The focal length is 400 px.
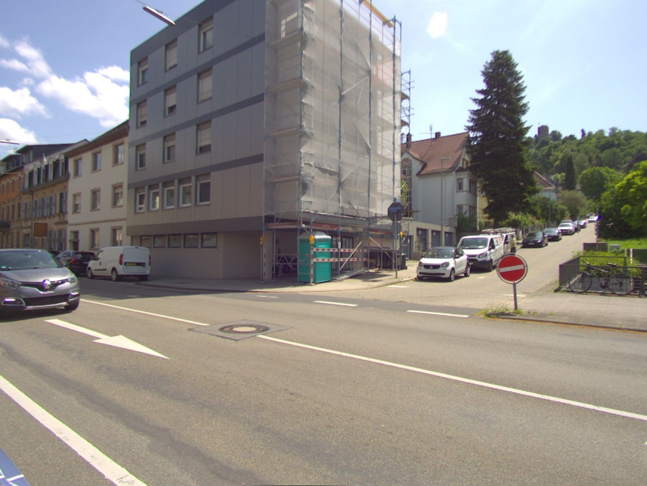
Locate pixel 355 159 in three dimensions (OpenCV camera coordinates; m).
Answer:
(1.67, -4.29, 21.55)

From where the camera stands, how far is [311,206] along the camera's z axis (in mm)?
17174

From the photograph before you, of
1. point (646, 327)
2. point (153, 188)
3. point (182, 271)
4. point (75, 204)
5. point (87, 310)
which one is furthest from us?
point (75, 204)

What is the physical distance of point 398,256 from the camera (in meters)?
23.8

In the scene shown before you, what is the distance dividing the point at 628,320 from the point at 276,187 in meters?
13.7

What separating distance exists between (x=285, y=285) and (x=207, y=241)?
21.5 ft

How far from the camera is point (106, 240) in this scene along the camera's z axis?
96.8 feet

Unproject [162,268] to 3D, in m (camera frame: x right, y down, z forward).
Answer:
(-9.94, 1.55, 24.45)

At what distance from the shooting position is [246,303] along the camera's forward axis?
1157cm

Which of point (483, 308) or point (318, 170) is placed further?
point (318, 170)

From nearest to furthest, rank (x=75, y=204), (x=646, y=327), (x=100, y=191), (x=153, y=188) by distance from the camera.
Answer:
1. (x=646, y=327)
2. (x=153, y=188)
3. (x=100, y=191)
4. (x=75, y=204)

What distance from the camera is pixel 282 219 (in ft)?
62.6

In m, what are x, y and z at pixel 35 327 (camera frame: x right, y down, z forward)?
(-5.68, 1.61, 7.68)

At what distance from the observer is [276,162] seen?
18422 millimetres

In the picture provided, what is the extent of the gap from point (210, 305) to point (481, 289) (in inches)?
416

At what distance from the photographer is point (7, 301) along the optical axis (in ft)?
28.8

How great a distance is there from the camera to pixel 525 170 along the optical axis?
4604 cm

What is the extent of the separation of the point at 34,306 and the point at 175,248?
14.9 meters

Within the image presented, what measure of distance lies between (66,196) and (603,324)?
1557 inches

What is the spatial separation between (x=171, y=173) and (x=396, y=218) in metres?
13.3

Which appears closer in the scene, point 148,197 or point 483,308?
point 483,308

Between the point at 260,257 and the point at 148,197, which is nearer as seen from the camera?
the point at 260,257

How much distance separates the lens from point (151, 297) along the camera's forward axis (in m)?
13.1
